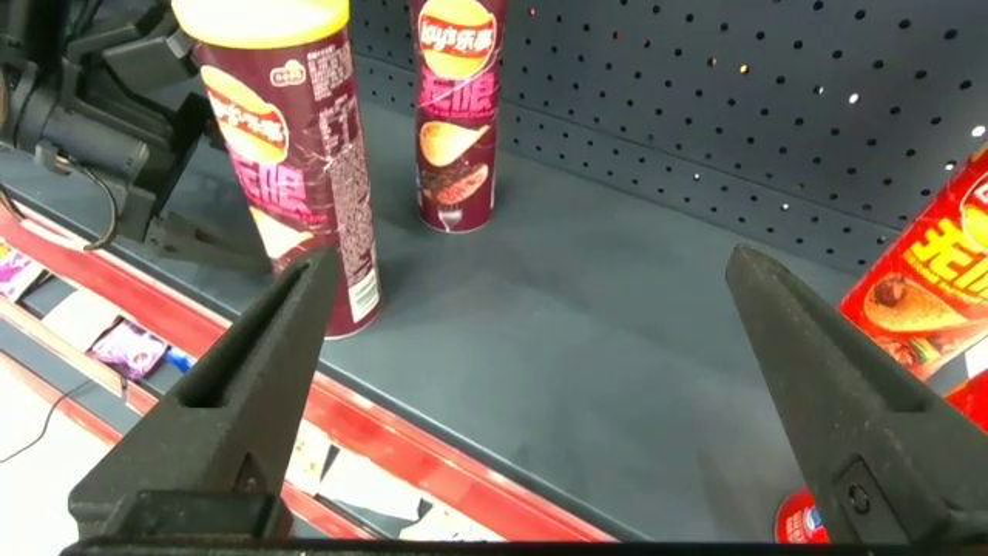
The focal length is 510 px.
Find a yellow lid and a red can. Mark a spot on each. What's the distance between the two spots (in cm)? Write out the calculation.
Yellow lid: at (235, 23), depth ~ 19.1 cm
Red can: at (457, 25), depth ~ 30.0 cm
Difference across the image ~ 9.4 cm
Depth difference = 30.0 - 19.1 = 10.9 cm
Total distance = sqrt(difference across the image**2 + depth difference**2) = sqrt(9.4**2 + 10.9**2) = 14.4 cm
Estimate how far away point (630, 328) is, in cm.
36.9
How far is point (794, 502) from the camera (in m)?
0.267
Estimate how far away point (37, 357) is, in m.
1.174
